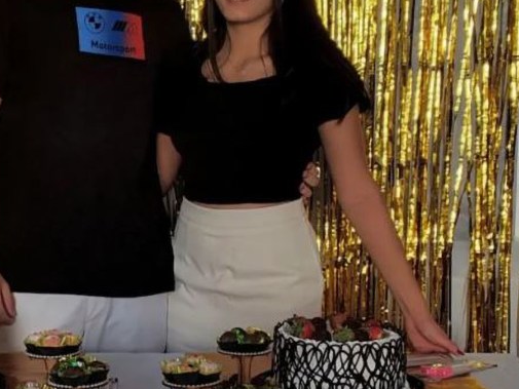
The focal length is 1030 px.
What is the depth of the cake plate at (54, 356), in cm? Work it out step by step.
Edge pixels: (24, 353), (81, 352)
True span: about 7.1 cm
Span in pixels = sqrt((81 - 24)^2 + (353 - 352)^2) = 57 px
Depth = focal length * true span / span in pixels = 1030 * 7.1 / 57 = 128.3 cm
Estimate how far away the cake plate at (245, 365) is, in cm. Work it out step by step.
Edge pixels: (218, 352), (271, 352)
True span: about 6.8 cm
Span in pixels = 271 - 218 = 53 px
Depth = focal length * true span / span in pixels = 1030 * 6.8 / 53 = 132.2 cm
